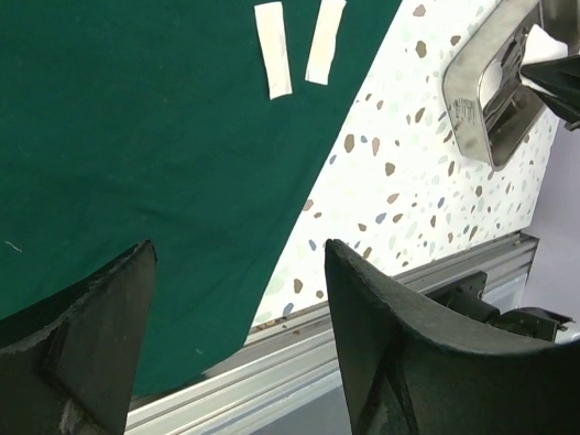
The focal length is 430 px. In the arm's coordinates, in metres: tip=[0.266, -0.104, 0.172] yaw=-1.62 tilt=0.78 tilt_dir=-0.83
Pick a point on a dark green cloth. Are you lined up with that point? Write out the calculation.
Dark green cloth: pixel (92, 116)
Where the gripper would land if lowered vertically: (104, 148)
Offset right in the image ≈ -0.005 m
Offset up in the image ≈ 0.021 m
Image right, in the arm's axes = (cos(yaw), sin(yaw)) = (cos(-1.62), sin(-1.62)) = (-0.049, -0.999)
Image up, in the arm's axes = (-sin(yaw), cos(yaw)) = (0.999, -0.049)
Move = offset right · image right + offset up · image up = -0.005 · (-0.049, -0.999) + 0.021 · (0.999, -0.049) = (0.021, 0.004) m
Target = tip + move = (0.266, -0.104) + (0.021, 0.004) = (0.287, -0.100) m
Length of the move = √(0.021² + 0.004²) = 0.021 m
Lined up (within 0.02 m)? 0.021 ≥ 0.02, so no
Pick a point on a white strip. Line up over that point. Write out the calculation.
White strip: pixel (321, 52)
Where the gripper would land if lowered vertically: (104, 148)
Offset right in the image ≈ 0.180 m
Offset up in the image ≈ 0.056 m
Image right, in the arm's axes = (cos(yaw), sin(yaw)) = (cos(-1.62), sin(-1.62)) = (-0.049, -0.999)
Image up, in the arm's axes = (-sin(yaw), cos(yaw)) = (0.999, -0.049)
Move = offset right · image right + offset up · image up = 0.180 · (-0.049, -0.999) + 0.056 · (0.999, -0.049) = (0.047, -0.183) m
Target = tip + move = (0.266, -0.104) + (0.047, -0.183) = (0.313, -0.287) m
Length of the move = √(0.047² + (-0.183)²) = 0.189 m
Lined up already (within 0.02 m)? 0.189 ≥ 0.02, so no
